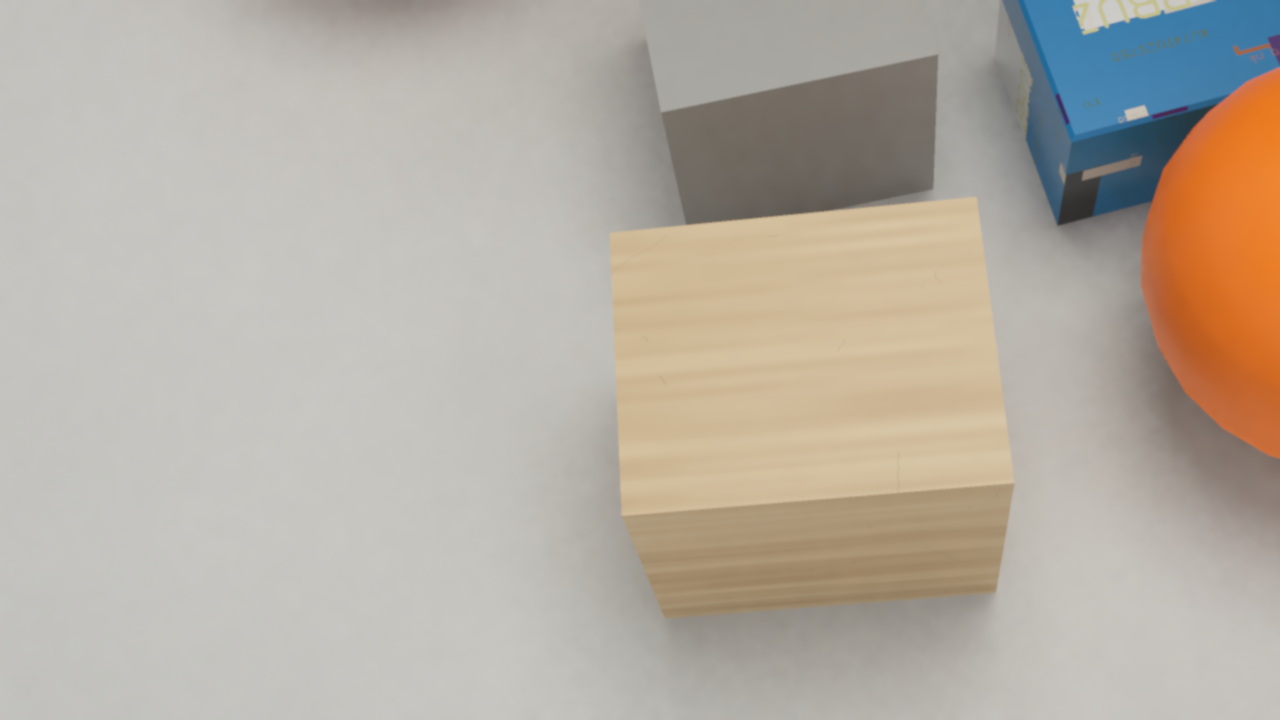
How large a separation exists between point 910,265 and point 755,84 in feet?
0.157

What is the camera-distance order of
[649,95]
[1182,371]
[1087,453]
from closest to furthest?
[1182,371] < [1087,453] < [649,95]

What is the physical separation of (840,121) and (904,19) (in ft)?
0.072

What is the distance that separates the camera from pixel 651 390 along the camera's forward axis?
11.43 inches

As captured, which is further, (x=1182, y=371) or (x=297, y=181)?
(x=297, y=181)

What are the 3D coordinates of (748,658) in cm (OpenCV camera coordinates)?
(1.9, 5.2, 33.0)

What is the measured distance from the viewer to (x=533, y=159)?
1.233 feet

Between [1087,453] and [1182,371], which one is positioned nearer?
[1182,371]

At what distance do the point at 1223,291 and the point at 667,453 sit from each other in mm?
90

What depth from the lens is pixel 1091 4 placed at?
1.101 ft

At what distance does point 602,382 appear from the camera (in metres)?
0.355

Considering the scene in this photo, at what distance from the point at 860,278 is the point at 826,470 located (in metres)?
0.032

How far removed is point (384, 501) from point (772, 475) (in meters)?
0.096

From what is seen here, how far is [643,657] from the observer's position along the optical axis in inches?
13.10

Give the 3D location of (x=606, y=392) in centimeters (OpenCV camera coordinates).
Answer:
(-0.6, 0.6, 35.4)

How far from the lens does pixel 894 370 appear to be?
0.287 meters

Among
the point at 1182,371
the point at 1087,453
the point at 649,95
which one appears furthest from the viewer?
the point at 649,95

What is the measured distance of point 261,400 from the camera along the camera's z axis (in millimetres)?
362

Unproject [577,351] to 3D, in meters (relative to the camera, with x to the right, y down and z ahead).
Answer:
(-0.012, -0.002, 0.358)

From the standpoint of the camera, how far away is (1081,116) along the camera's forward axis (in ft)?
1.073

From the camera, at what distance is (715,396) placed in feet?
0.947

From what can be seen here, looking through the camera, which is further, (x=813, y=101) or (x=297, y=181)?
(x=297, y=181)

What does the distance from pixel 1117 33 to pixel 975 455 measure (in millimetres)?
95
